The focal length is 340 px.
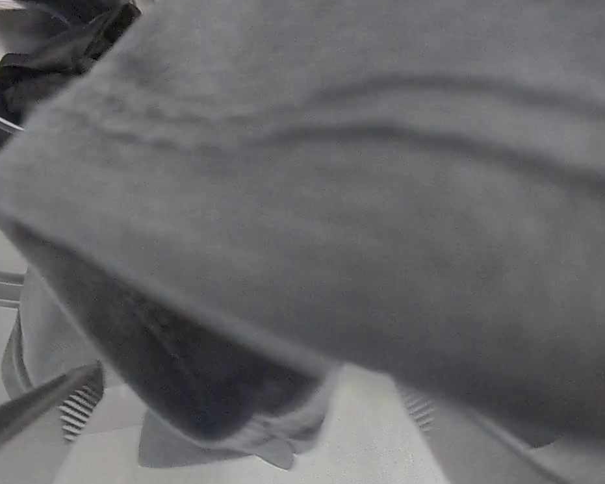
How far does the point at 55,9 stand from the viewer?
258mm

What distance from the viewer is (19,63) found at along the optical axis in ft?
0.604

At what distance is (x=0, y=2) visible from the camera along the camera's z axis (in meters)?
0.219

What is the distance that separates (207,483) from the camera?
0.356 meters

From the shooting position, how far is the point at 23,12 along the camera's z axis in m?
0.241

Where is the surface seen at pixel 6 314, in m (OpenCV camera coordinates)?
(-0.185, 0.053, 0.165)

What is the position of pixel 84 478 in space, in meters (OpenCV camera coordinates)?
(-0.215, 0.262, 0.274)

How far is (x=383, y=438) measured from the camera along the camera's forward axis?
574 millimetres

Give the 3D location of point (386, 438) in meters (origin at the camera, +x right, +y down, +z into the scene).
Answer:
(0.160, 0.356, 0.576)

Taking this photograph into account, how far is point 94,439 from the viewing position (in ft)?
1.039

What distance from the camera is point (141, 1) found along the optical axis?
1.023 ft

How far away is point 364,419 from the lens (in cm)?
59.6
